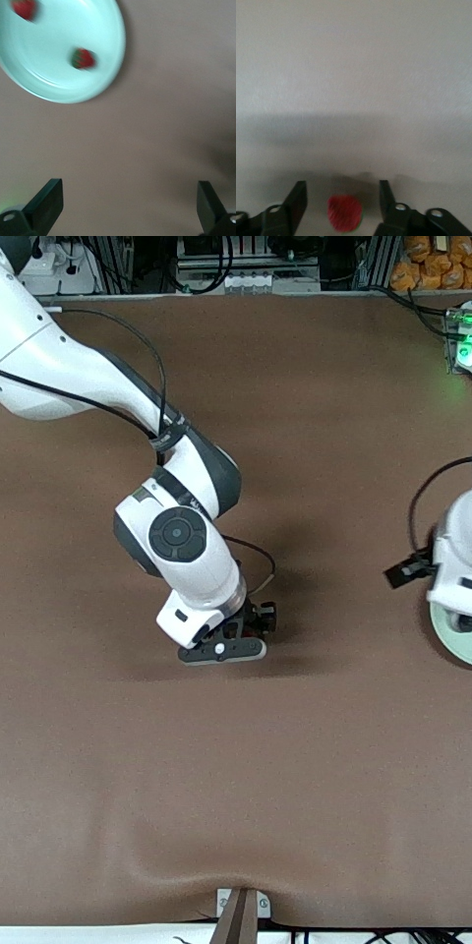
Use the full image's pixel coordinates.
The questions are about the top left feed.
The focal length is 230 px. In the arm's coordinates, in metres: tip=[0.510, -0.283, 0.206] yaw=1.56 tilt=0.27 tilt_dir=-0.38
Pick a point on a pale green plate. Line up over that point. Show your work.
Pale green plate: at (104, 7)
Spot straight below the gripper: (151, 101)
Gap right in the image ~ -0.062 m
Gap up in the image ~ 0.138 m
Image right, in the arm's axes = (cos(yaw), sin(yaw)) = (cos(1.56), sin(1.56)) = (0.011, 1.000)
Image up, in the arm's axes = (-sin(yaw), cos(yaw)) = (-1.000, 0.011)
Move = gap right * image right + gap up * image up = -0.062 * (0.011, 1.000) + 0.138 * (-1.000, 0.011) = (-0.139, -0.060) m
New position = tip + move = (0.510, -0.283) + (-0.139, -0.060) = (0.371, -0.343) m
Length of the move = sqrt((-0.139)**2 + (-0.060)**2) = 0.151 m
Lined up before moving (within 0.02 m)? 0.151 >= 0.02, so no
